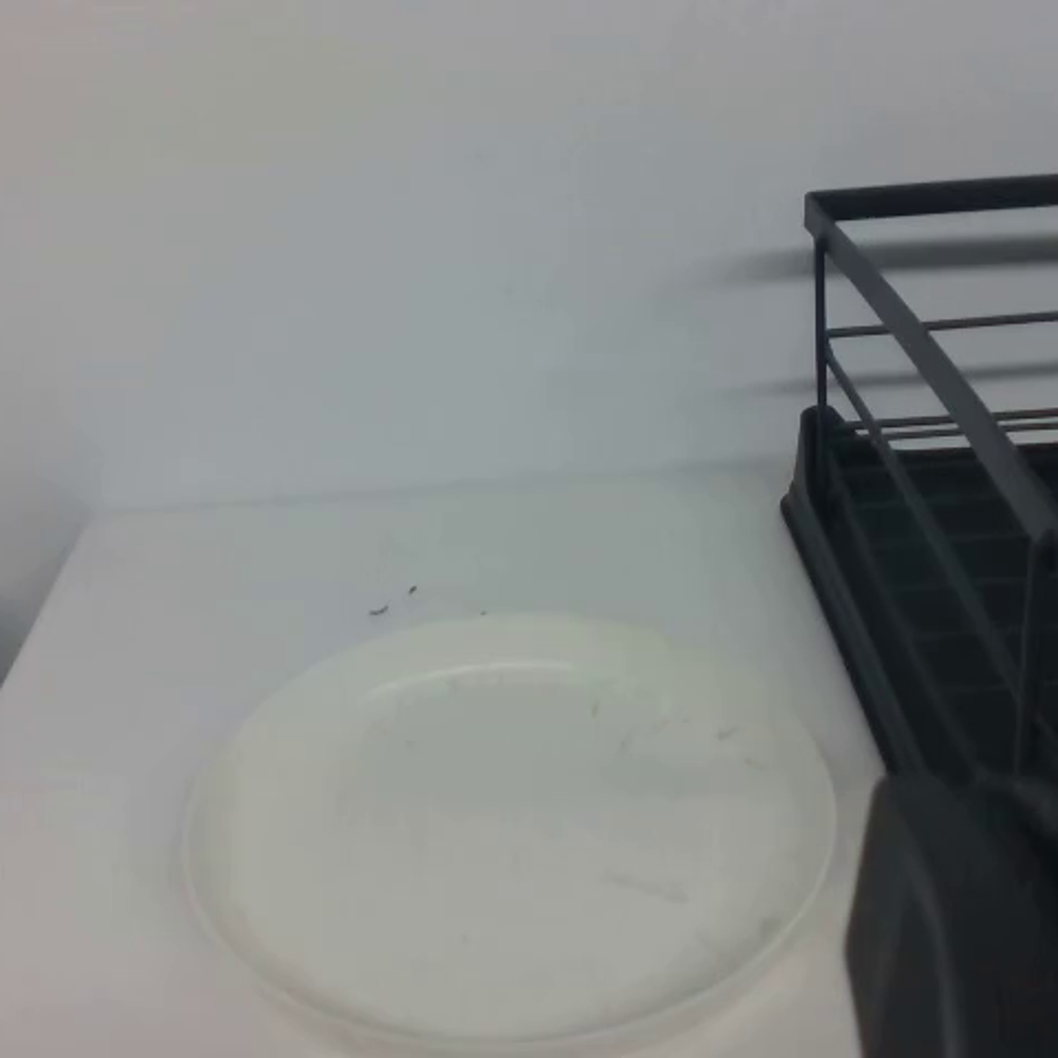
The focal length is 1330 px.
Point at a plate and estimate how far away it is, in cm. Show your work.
Position in the image: (519, 832)
Opposite edges: (185, 843), (833, 823)
Apparent size = sqrt((833 - 185)^2 + (843 - 823)^2) = 648 px
Real size: about 19.2 cm
Depth = focal length * real size / apparent size = 1330 * 19.2 / 648 = 39.4 cm
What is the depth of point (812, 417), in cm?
54.9
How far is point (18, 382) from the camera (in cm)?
57.0
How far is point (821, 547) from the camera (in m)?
0.513
